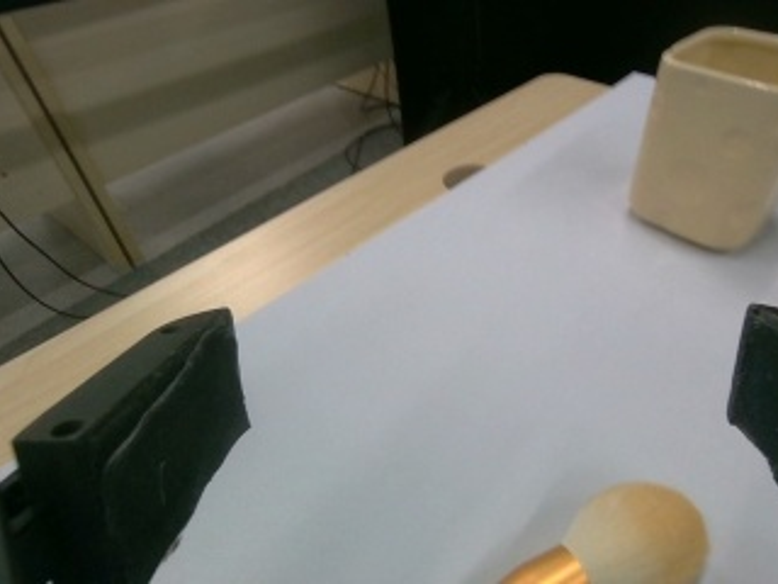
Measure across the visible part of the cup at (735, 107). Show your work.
Actual size ~ 13.2 cm
Opposite edges: (683, 238), (765, 32)
Size in pixels = sqrt((765 - 683)**2 + (238 - 32)**2) = 222 px
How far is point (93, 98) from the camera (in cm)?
116.6
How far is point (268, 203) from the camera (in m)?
1.638
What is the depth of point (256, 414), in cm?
26.2
